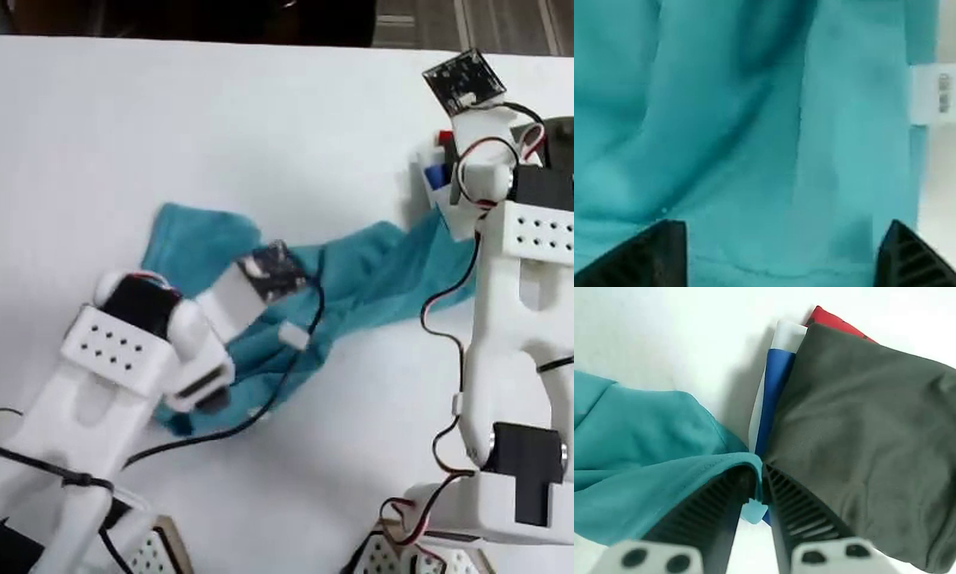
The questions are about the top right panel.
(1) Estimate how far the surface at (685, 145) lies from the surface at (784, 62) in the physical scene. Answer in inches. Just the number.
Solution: 1.4
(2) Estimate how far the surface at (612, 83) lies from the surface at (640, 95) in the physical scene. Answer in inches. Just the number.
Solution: 0.4
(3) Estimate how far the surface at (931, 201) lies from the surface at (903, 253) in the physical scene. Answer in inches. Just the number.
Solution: 3.1
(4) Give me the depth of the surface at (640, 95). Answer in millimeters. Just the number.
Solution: 179
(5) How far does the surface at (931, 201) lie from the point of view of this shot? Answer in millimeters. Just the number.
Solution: 195
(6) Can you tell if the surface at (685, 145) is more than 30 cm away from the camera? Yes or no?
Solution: No.
